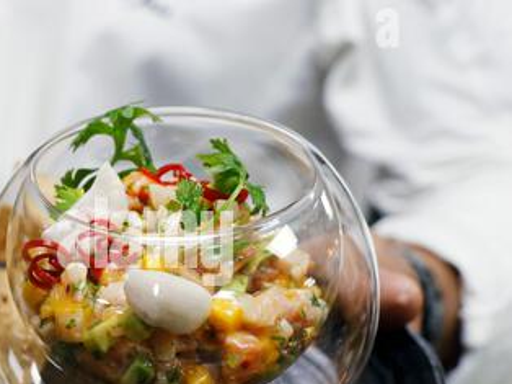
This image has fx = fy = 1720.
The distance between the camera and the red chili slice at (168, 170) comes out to 0.590 m.
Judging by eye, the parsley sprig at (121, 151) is 0.605 m from the camera.
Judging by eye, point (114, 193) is 0.565 m from the camera.
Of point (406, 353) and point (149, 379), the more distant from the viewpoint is point (406, 353).
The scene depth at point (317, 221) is 0.590 m.
